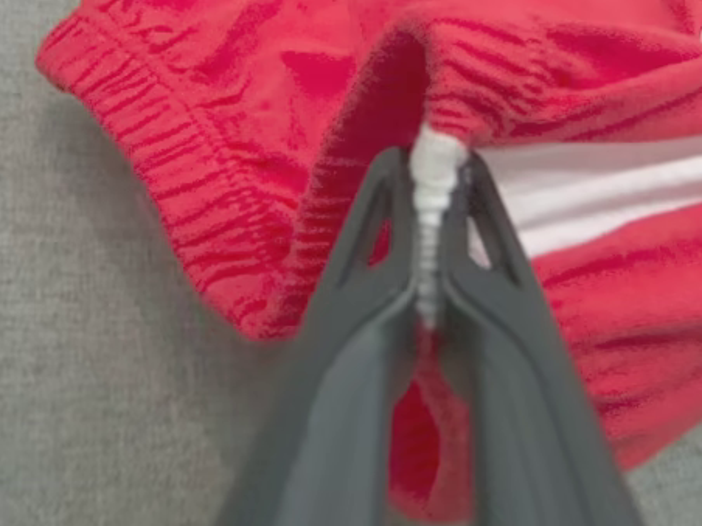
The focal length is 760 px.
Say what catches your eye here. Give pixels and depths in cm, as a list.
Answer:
- gathered elastic waistband [159,126]: 16.3 cm

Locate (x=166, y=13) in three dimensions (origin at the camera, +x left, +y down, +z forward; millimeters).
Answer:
(46, -62, 185)

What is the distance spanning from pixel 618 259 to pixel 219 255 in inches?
3.00

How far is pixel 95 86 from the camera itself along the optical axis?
169 mm

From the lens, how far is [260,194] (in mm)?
156

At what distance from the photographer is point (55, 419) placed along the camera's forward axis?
152 mm

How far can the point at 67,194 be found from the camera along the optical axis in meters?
0.177

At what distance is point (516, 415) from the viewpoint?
0.225 feet

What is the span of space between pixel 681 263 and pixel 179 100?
10.7cm

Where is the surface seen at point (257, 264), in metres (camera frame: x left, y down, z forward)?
(0.018, 0.000, 0.153)

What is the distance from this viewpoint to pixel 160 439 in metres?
0.157

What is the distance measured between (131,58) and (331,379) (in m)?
0.124

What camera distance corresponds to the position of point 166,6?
187mm

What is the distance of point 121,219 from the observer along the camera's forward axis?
178mm
